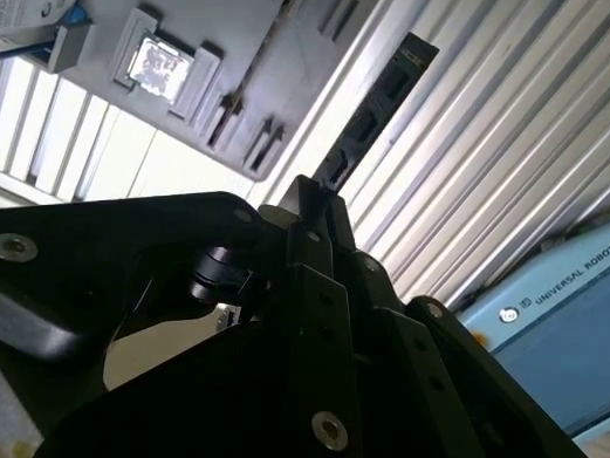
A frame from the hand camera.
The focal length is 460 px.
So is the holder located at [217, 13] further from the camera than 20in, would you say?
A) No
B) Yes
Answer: A) No
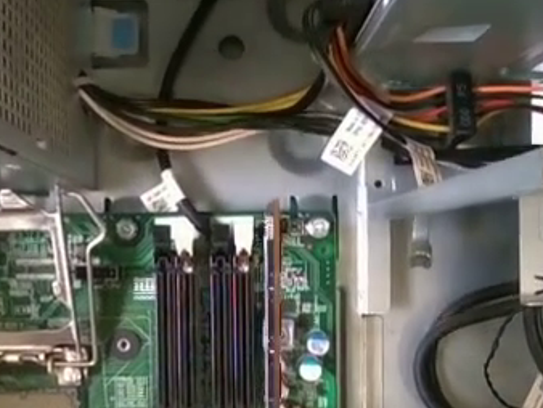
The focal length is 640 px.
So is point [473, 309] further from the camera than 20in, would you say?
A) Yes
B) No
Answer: B) No
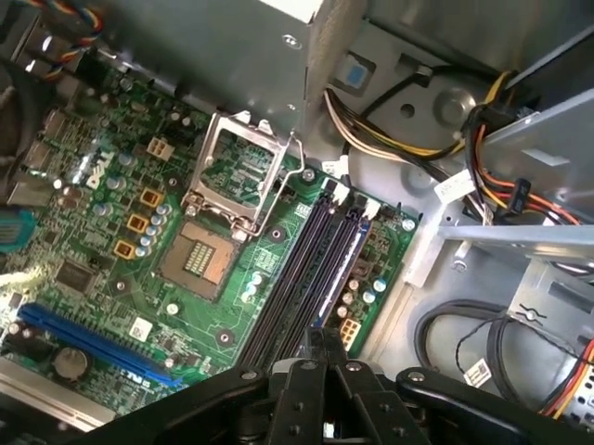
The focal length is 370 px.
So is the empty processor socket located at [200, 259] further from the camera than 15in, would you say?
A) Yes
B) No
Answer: B) No
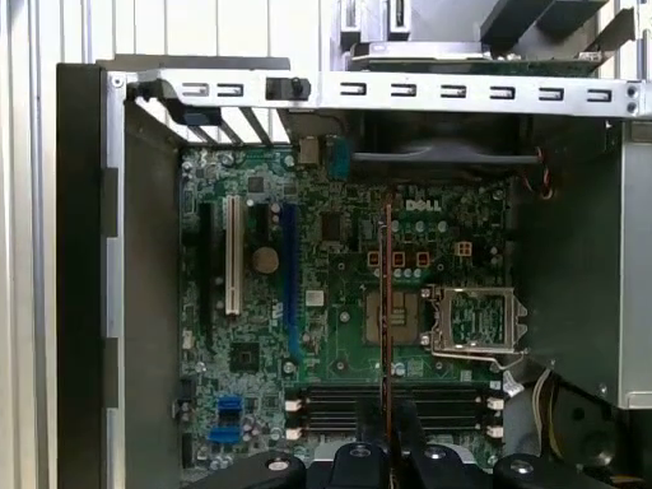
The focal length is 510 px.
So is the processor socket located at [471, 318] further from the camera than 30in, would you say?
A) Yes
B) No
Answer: B) No
